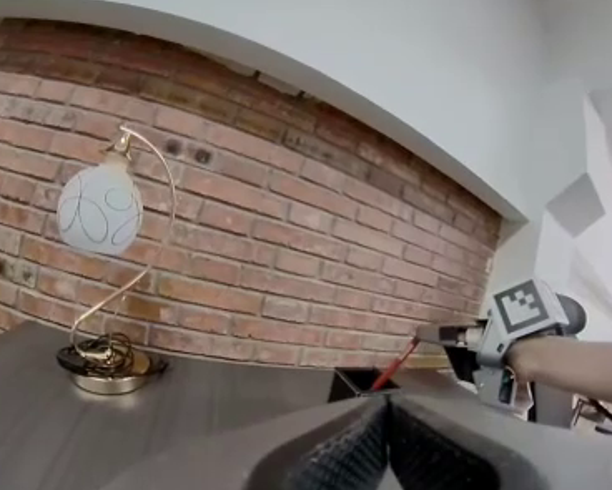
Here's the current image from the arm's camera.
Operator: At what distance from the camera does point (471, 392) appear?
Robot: About 23 inches
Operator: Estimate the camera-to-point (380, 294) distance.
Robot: About 27 inches
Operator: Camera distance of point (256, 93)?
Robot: About 23 inches
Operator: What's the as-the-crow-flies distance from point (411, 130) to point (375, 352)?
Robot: About 25 inches
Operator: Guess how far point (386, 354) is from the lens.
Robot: About 28 inches
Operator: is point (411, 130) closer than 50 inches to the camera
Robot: Yep
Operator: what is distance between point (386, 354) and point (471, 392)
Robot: About 12 inches
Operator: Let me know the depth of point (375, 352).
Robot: About 27 inches
